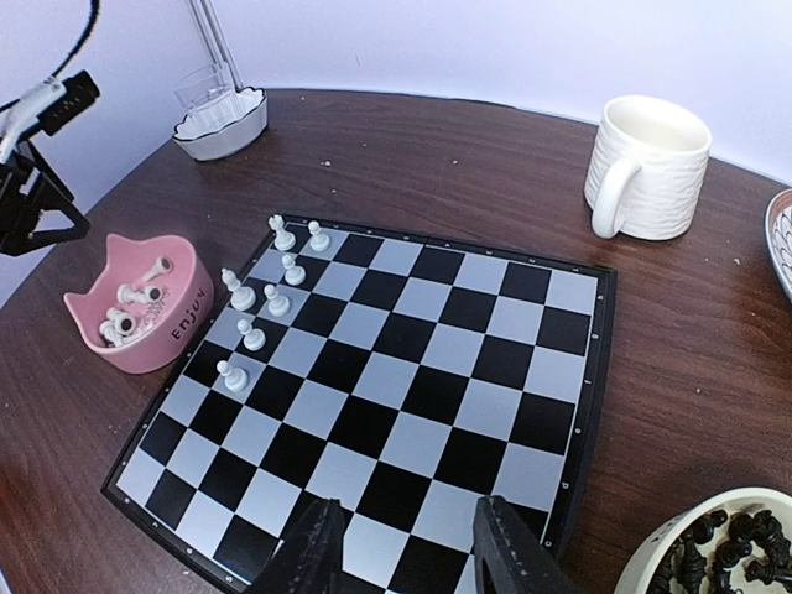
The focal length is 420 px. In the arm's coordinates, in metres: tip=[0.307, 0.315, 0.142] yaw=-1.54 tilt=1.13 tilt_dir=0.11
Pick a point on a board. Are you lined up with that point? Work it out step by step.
Board: at (408, 373)
Spot straight below the gripper: (449, 556)
Gap right in the image ≈ -0.018 m
Gap up in the image ≈ 0.108 m
Image right, in the arm's axes = (cos(yaw), sin(yaw)) = (cos(-1.54), sin(-1.54)) = (0.031, -1.000)
Image up, in the arm's axes = (-sin(yaw), cos(yaw)) = (1.000, 0.031)
Move = gap right × image right + gap up × image up = -0.018 × (0.031, -1.000) + 0.108 × (1.000, 0.031) = (0.107, 0.021) m
New position = tip + move = (0.307, 0.315) + (0.107, 0.021) = (0.414, 0.336) m
Length of the move = √(0.107² + 0.021²) = 0.109 m
Lined up (within 0.02 m)? 0.109 ≥ 0.02, so no
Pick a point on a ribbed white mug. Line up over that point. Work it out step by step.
Ribbed white mug: at (646, 167)
Spot straight below the gripper: (449, 556)
Gap right in the image ≈ 0.167 m
Gap up in the image ≈ 0.217 m
Image right, in the arm's axes = (cos(yaw), sin(yaw)) = (cos(-1.54), sin(-1.54)) = (0.031, -1.000)
Image up, in the arm's axes = (-sin(yaw), cos(yaw)) = (1.000, 0.031)
Move = gap right × image right + gap up × image up = 0.167 × (0.031, -1.000) + 0.217 × (1.000, 0.031) = (0.222, -0.160) m
New position = tip + move = (0.307, 0.315) + (0.222, -0.160) = (0.529, 0.155) m
Length of the move = √(0.222² + (-0.160)²) = 0.274 m
Lined up before moving (within 0.02 m)? 0.274 ≥ 0.02, so no
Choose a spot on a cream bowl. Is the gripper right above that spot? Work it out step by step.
Cream bowl: at (656, 550)
Spot straight below the gripper: (449, 556)
Gap right in the image ≈ 0.099 m
Gap up in the image ≈ -0.015 m
Image right, in the arm's axes = (cos(yaw), sin(yaw)) = (cos(-1.54), sin(-1.54)) = (0.031, -1.000)
Image up, in the arm's axes = (-sin(yaw), cos(yaw)) = (1.000, 0.031)
Move = gap right × image right + gap up × image up = 0.099 × (0.031, -1.000) + (-0.015) × (1.000, 0.031) = (-0.012, -0.099) m
New position = tip + move = (0.307, 0.315) + (-0.012, -0.099) = (0.295, 0.216) m
Length of the move = √((-0.012)² + (-0.099)²) = 0.100 m
Lined up (within 0.02 m)? 0.100 ≥ 0.02, so no
